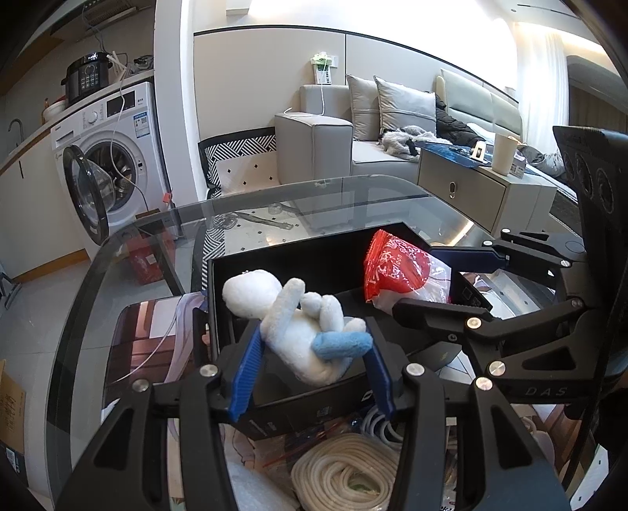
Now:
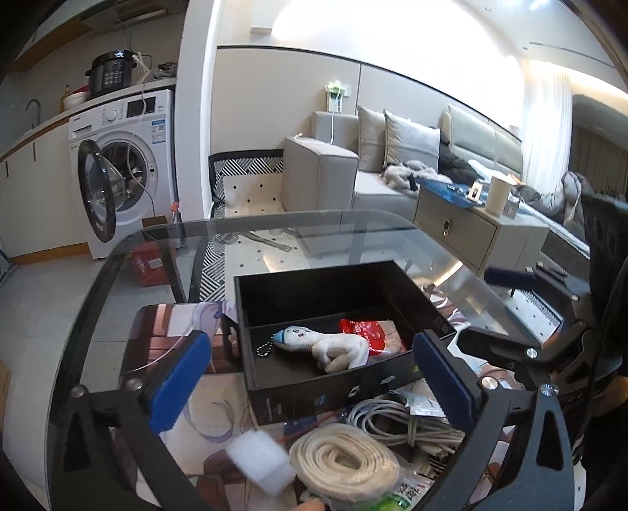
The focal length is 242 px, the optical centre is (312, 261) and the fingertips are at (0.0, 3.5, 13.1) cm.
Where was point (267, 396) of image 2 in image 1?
[249, 418]
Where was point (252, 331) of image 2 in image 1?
[235, 325]
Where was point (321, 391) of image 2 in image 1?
[321, 402]
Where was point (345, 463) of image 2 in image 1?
[361, 483]
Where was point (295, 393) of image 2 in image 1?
[284, 411]
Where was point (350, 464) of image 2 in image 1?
[367, 485]
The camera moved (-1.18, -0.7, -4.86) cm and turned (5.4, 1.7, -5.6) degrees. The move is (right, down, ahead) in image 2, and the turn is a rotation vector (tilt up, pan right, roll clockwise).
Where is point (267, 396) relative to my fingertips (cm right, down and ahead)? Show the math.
Same point in image 1: (249, 418)
Lens distortion: too large to triangulate
Depth: about 13.6 cm
Right of the camera: about -2.9 cm
Down from the camera: about 8.7 cm
From the fingertips = (right, down, depth) - fingertips = (-2.9, 8.7, 13.6) - (0.0, 3.5, 13.1) = (-2.9, 5.2, 0.5) cm
Between the fingers? no
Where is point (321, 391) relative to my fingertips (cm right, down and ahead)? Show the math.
Same point in image 1: (321, 402)
Lens distortion: noticeable, but triangulation still works here
Corrected for the turn = (321, 402) rotated by (-5.4, -1.7, 5.6) degrees = (298, 434)
Parallax in y = 434 - 391 = 43 px
Pixels from centre = 434 - 261 = 173 px
Depth = (focal length * move down - pixels from centre * move ahead) / parallax = (242 * (-0.7) - 173 * (-4.86)) / 43 = (-169.4 - (-840.78)) / 43 = 671.38 / 43 = 15.6 cm
Right of the camera: about 0.6 cm
Down from the camera: about 9.4 cm
From the fingertips = (right, down, depth) - fingertips = (0.6, 9.4, 15.6) - (0.0, 3.5, 13.1) = (0.6, 5.9, 2.5) cm
Between the fingers? no
